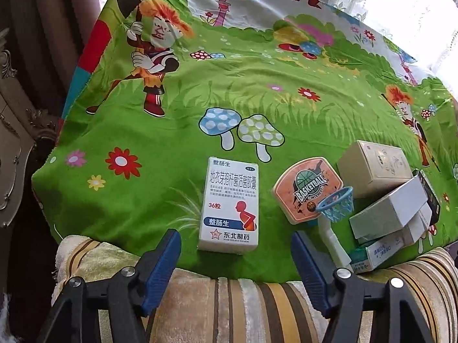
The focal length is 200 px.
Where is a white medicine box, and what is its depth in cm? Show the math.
Position in the image: (230, 205)
Edge pixels: (202, 203), (258, 209)
Size in pixels = sqrt((258 - 202)**2 + (209 - 203)**2) = 56 px
True size ~ 4.0 cm
Depth = focal length * true size / size in pixels = 200 * 4.0 / 56 = 14.3 cm
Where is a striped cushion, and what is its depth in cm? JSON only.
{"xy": [238, 327], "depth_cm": 9.2}
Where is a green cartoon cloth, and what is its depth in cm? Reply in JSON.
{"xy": [270, 94], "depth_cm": 27.4}
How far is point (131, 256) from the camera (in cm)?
13.2
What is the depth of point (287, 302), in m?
0.116
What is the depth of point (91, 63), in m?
0.164
